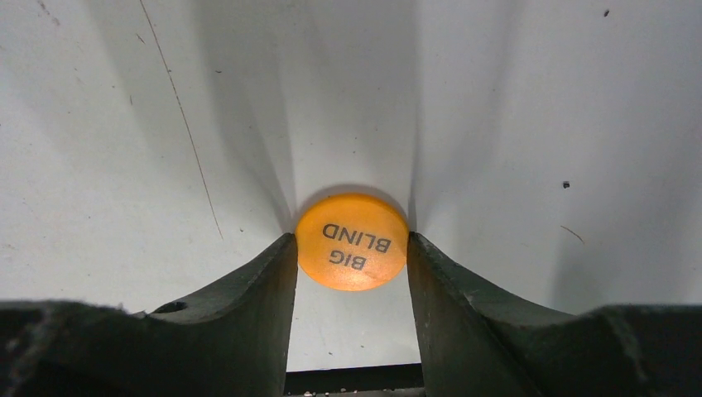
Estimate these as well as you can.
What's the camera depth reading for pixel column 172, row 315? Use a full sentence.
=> The distance from the camera to pixel column 172, row 315 is 6.4 centimetres.
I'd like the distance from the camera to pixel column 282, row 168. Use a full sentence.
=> In camera coordinates, pixel column 282, row 168 has a depth of 13.4 centimetres.
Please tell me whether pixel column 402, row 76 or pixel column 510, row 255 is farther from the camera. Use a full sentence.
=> Seen from the camera, of pixel column 402, row 76 and pixel column 510, row 255 the further one is pixel column 510, row 255.
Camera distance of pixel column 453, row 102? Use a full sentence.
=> Seen from the camera, pixel column 453, row 102 lies at a depth of 12.1 centimetres.
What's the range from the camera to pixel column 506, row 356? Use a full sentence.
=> From the lens, pixel column 506, row 356 is about 5.4 centimetres away.
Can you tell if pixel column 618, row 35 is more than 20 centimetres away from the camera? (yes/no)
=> No.
